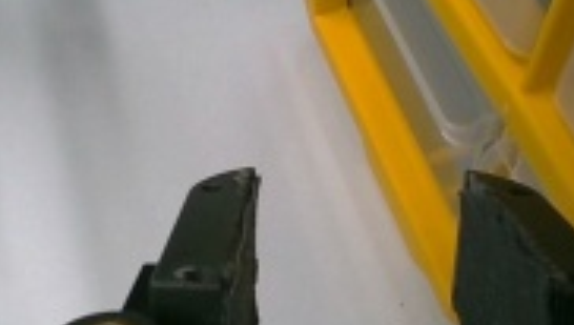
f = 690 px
Operator: Say whether pixel (480, 203) is located less than 5.5 cm from the camera that shot this.
A) No
B) Yes
Robot: A
Operator: Which has the larger distance to the camera, pixel (345, 244) or pixel (165, 70)?
A) pixel (165, 70)
B) pixel (345, 244)
Robot: A
Operator: Pixel (39, 288) is less than 10 cm from camera, true?
A) Yes
B) No
Robot: B
